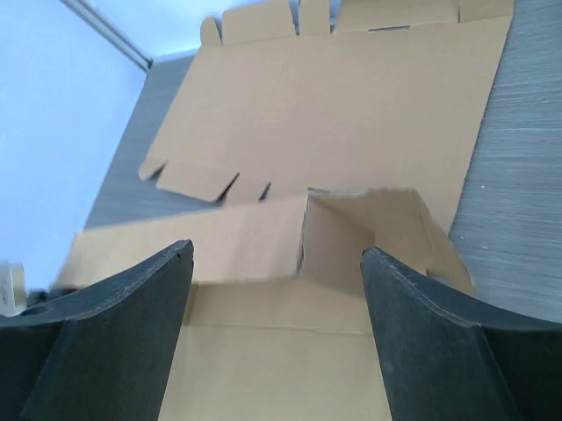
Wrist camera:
(1) Please find the distance between the cardboard at (354, 105) and the gripper's fingertips.
Solution: Something like 36.1 centimetres.
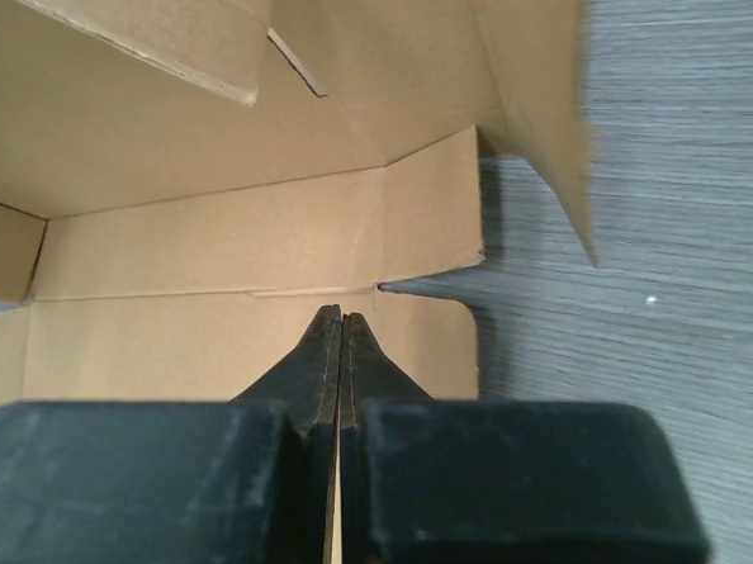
(2) Please find the distance between the box at (171, 205) and the gripper's fingertips.
Solution: Something like 19.2 centimetres.
